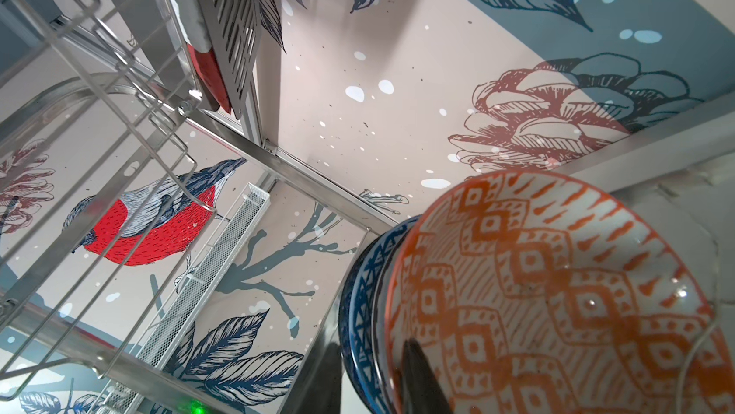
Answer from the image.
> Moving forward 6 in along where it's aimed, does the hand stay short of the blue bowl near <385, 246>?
no
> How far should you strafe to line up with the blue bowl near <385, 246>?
0.4 in to the right
